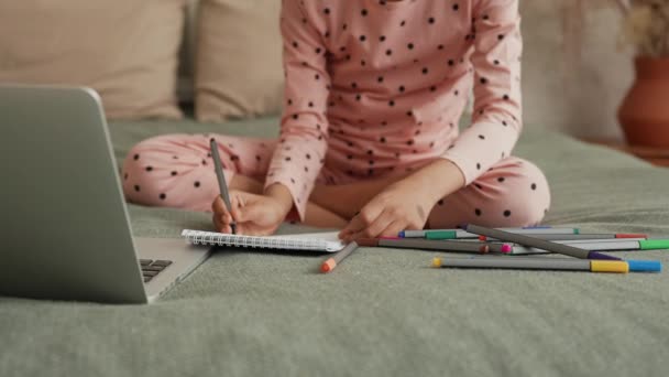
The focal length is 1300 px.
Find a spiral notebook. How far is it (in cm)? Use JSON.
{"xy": [267, 241], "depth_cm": 112.1}
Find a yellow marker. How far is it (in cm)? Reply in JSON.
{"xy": [534, 265], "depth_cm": 106.3}
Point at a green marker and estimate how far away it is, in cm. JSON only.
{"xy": [467, 234], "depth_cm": 117.7}
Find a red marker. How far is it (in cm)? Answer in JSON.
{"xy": [578, 237], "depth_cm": 114.8}
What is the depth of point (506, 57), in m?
1.35
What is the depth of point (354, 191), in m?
1.42
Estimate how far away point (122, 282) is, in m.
0.96
